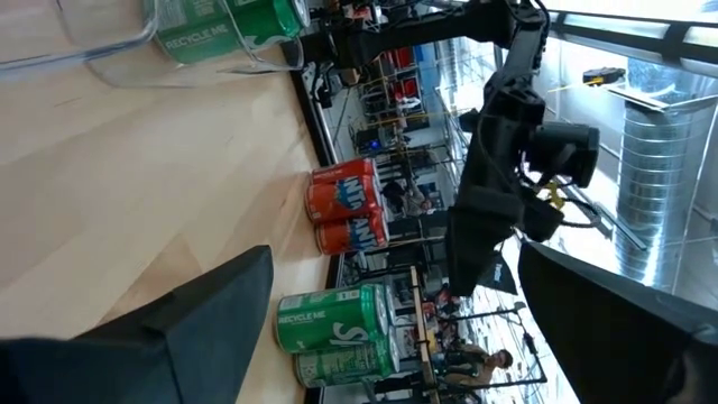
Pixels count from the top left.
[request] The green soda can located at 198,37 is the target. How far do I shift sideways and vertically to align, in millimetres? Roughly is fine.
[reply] left: 151, up: 81
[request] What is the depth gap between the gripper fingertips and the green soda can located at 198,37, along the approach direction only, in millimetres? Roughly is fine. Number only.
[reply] 257
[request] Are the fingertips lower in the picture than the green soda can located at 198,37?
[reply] yes
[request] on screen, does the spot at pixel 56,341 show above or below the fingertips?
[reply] below
